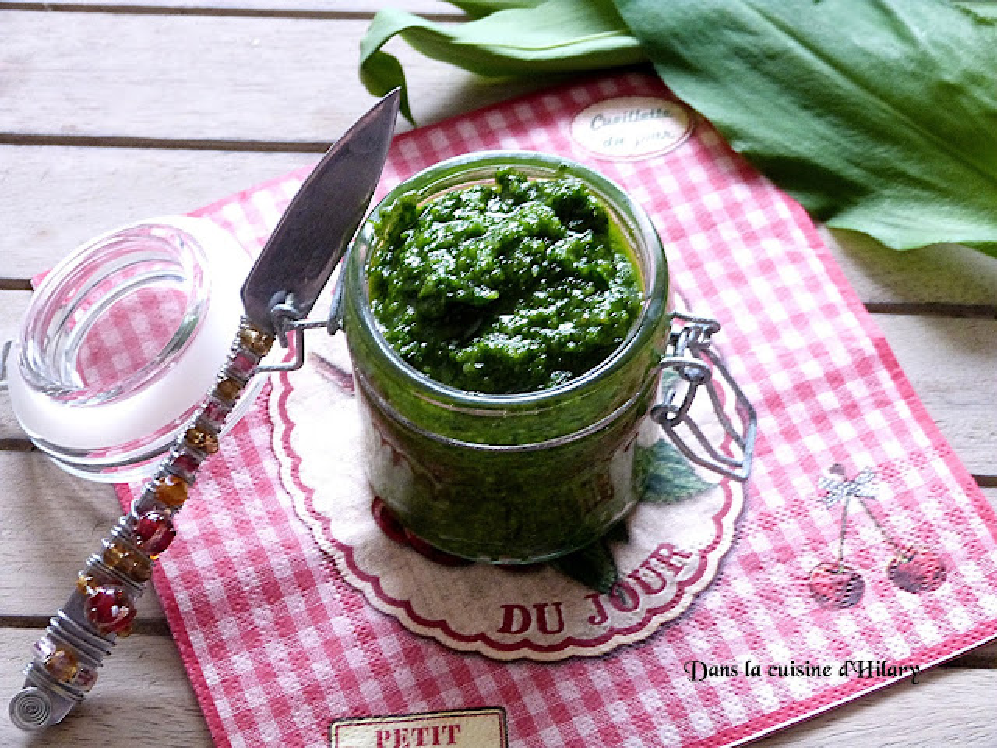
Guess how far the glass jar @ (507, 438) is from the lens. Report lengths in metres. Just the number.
0.345
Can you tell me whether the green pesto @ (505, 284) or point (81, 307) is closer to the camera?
green pesto @ (505, 284)
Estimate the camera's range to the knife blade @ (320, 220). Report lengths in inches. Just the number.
14.7
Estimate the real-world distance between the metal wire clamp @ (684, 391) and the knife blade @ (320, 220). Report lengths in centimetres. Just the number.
9.7
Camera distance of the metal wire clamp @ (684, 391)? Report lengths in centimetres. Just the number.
41.1
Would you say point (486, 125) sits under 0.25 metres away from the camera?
No
